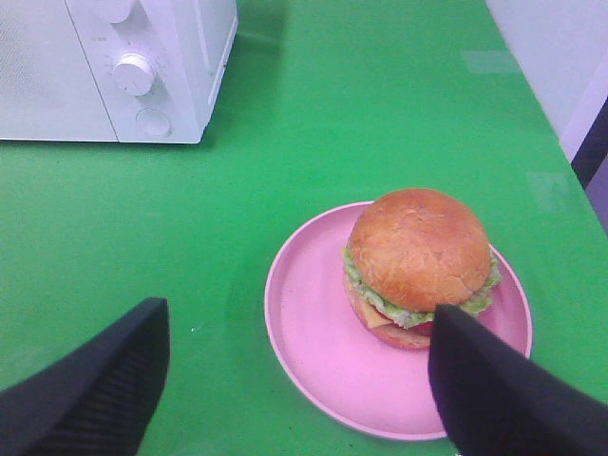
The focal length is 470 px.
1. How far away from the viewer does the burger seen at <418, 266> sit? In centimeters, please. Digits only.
30.0
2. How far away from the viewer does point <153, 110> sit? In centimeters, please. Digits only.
49.5
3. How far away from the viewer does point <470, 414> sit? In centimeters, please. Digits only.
11.1
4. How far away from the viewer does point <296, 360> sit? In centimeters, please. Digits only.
34.4
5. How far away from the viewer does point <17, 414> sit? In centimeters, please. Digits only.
7.1
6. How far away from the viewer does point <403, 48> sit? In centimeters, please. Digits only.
65.5
